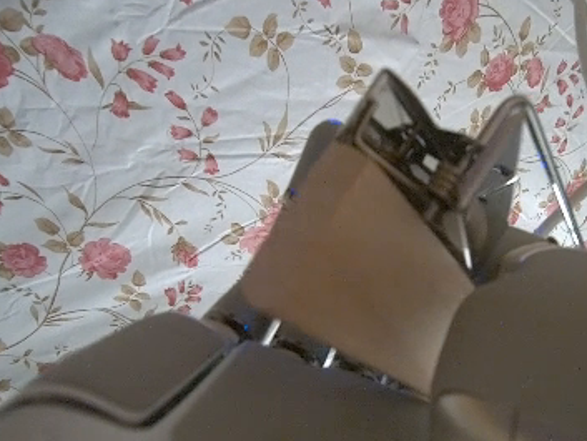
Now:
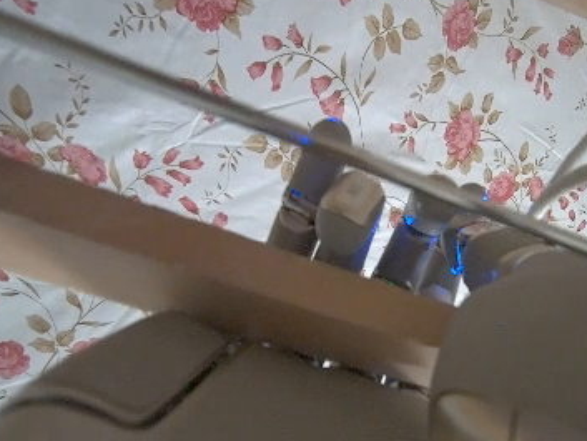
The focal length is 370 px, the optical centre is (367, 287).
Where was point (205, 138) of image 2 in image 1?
[184, 24]
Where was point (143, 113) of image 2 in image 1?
out of view
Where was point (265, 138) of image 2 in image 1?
[247, 22]
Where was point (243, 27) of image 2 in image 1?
out of view
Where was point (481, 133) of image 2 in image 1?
[480, 8]
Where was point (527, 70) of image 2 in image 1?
out of view
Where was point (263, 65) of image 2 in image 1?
out of view
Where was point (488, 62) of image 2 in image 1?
out of view
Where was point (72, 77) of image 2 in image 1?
out of view
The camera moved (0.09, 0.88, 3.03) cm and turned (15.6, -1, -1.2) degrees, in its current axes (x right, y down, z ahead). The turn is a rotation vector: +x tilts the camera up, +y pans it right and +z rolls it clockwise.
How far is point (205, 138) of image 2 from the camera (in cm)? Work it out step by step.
In image 1: (184, 24)
Lens distortion: small, but non-square pixels can throw off triangulation
Depth: about 40.8 cm
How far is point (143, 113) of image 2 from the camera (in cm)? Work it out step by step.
In image 1: out of view, so can't triangulate
Depth: about 38.0 cm
